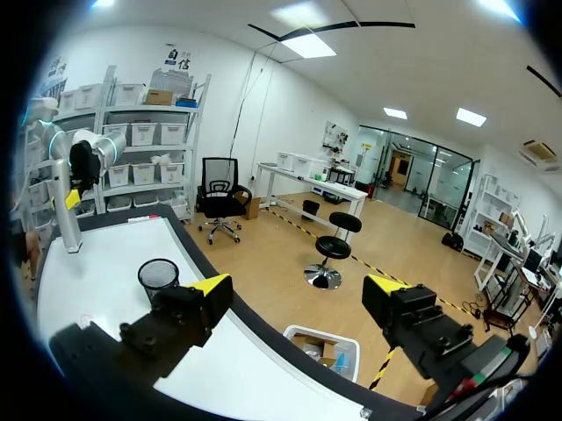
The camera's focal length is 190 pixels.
The 3D distance between the spot at <223, 102> and the spot at <212, 226> comes to 1.72 metres.
The 3D distance between the spot at <201, 351> and the spot at <327, 117> comes to 4.73 metres.
The 3D distance between the spot at <292, 344> and the spot at <450, 189> comes to 6.35 metres.
The spot at <450, 189> has a depth from the camera of 4.22 metres.
The range from the camera to the spot at <292, 344> is 0.29 metres.
The range from the camera to the spot at <212, 226> is 2.16 metres.
